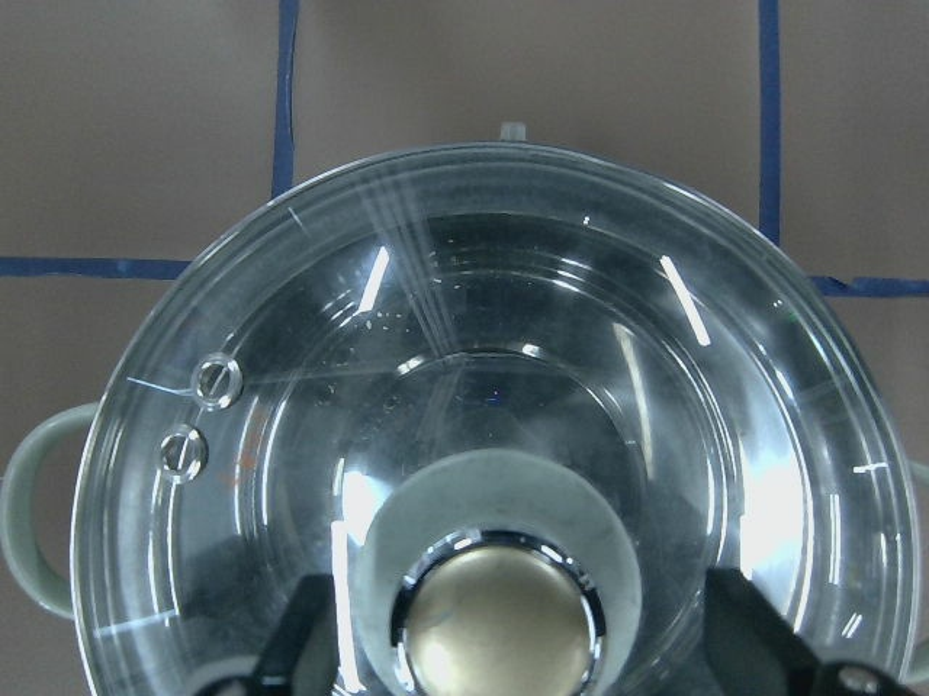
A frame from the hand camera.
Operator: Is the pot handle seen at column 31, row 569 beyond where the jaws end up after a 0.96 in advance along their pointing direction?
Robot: yep
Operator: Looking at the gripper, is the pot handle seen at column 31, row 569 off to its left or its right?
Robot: The pot handle seen at column 31, row 569? left.
